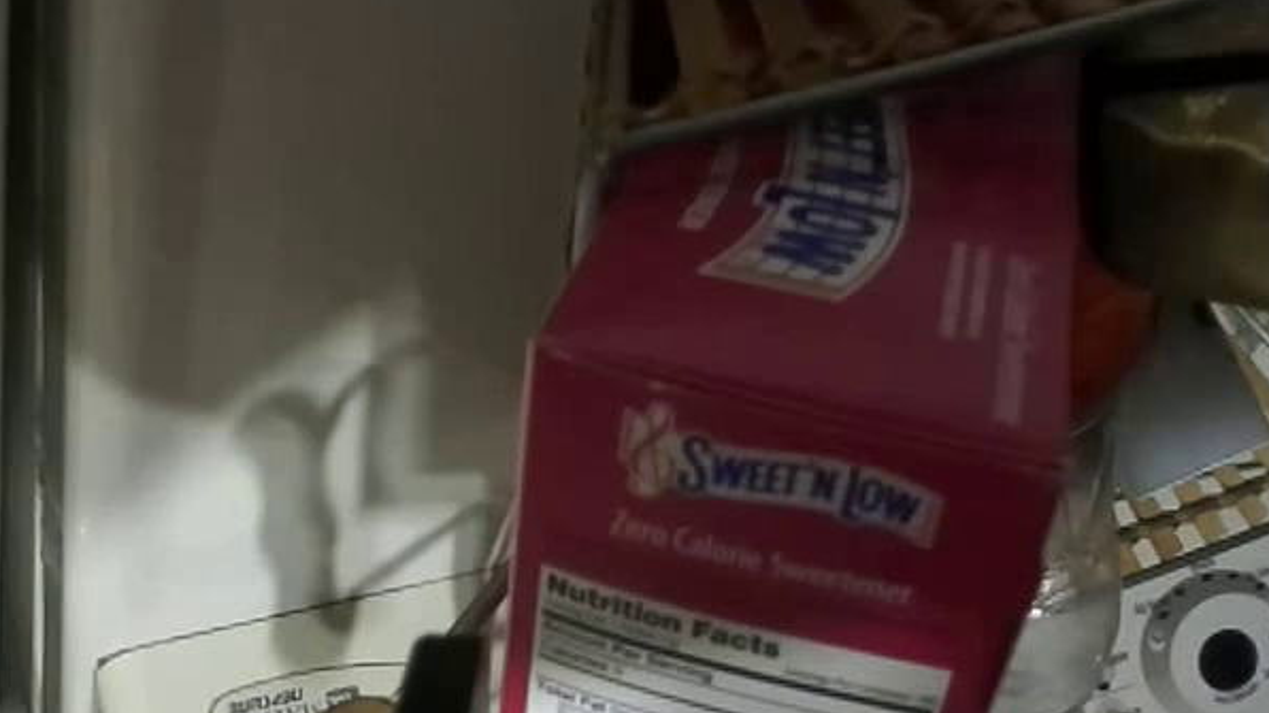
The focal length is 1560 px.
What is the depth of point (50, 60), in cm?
29.4
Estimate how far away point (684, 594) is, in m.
0.204
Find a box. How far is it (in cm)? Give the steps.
Location: (793, 390)
Opposite edges: (518, 513), (1037, 559)
Size in pixels = √((1037 − 518)² + (559 − 513)²) = 521 px
Real size ≈ 6.6 cm
Depth = focal length × real size / size in pixels = 1560 × 6.6 / 521 = 19.8 cm
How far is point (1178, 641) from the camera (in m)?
0.616
